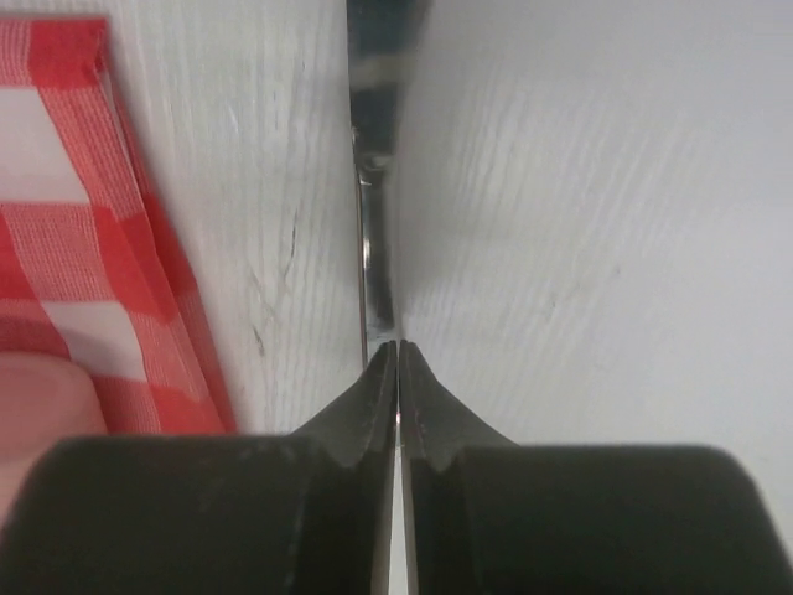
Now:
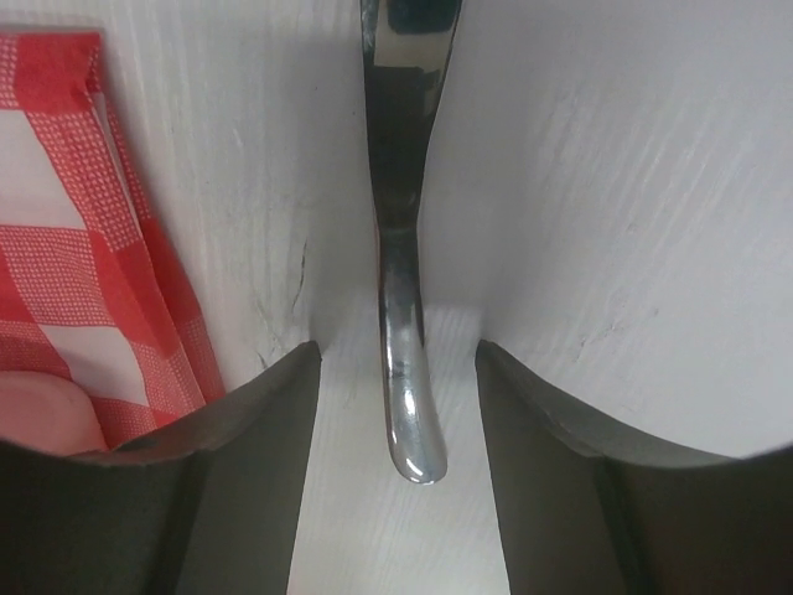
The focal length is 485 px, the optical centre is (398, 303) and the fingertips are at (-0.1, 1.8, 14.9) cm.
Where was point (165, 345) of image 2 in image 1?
[166, 312]
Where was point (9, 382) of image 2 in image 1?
[9, 363]
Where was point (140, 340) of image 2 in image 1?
[141, 311]
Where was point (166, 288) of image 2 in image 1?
[165, 259]
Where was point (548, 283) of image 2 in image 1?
[519, 244]
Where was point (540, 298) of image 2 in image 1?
[513, 259]
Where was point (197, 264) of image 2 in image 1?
[193, 239]
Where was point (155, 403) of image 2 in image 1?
[153, 377]
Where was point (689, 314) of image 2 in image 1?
[648, 272]
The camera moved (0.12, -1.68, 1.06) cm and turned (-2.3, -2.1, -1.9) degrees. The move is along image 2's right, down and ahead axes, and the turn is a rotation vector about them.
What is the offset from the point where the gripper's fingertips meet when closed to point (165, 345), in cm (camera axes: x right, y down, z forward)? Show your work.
In image 1: (166, 312)
Lens distortion: small
With the camera's turn undone = (166, 312) rotated by (2.3, 2.1, 1.9) degrees = (188, 285)
Parallax in y = 285 − 345 = -60 px
Pixels from centre = 285 − 303 = -18 px
Depth = (focal length × move down − pixels from centre × move ahead) / parallax = (485 × (-1.68) − (-18) × 1.06) / (-60) = (-814.8 − (-19.08)) / (-60) = -795.72 / (-60) = 13.3 cm
Right of the camera = (x − centre x) × depth / focal length = (165 − 398) × 13.3 / 485 = -6.4 cm
Down from the camera = (y − centre y) × depth / focal length = (345 − 303) × 13.3 / 485 = 1.2 cm
Offset = (right, down, depth) − fingertips = (-6.4, 1.2, 13.3) − (-0.1, 1.8, 14.9) = (-6.3, -0.6, -1.6) cm
Would closing now pinch that exact spot? no
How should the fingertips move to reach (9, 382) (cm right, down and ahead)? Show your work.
In image 1: (9, 363)
Lens distortion: small
With the camera's turn undone = (9, 363) rotated by (2.3, 2.1, 1.9) degrees = (37, 330)
Parallax in y = 330 − 382 = -52 px
Pixels from centre = 330 − 303 = 27 px
Depth = (focal length × move down − pixels from centre × move ahead) / parallax = (485 × (-1.68) − 27 × 1.06) / (-52) = (-814.8 − 28.62) / (-52) = -843.42 / (-52) = 16.2 cm
Right of the camera ≈ -13.2 cm
Down from the camera ≈ 2.7 cm
Offset = (right, down, depth) − fingertips = (-13.2, 2.7, 16.2) − (-0.1, 1.8, 14.9) = (-13.1, 0.9, 1.3) cm
Would closing now pinch that exact spot? no
